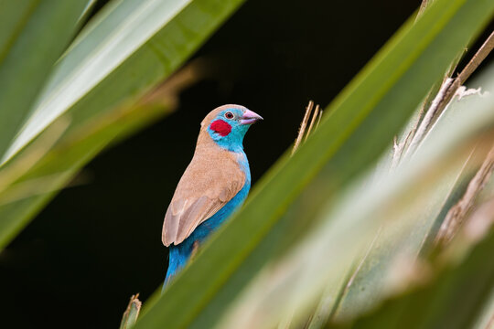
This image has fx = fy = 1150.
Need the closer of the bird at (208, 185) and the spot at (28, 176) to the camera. the spot at (28, 176)
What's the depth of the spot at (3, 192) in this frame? 29.5 centimeters
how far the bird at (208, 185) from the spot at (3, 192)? 32.1 centimeters
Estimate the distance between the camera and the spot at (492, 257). 28.3 centimeters
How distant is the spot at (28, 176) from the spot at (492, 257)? 12.1 centimeters
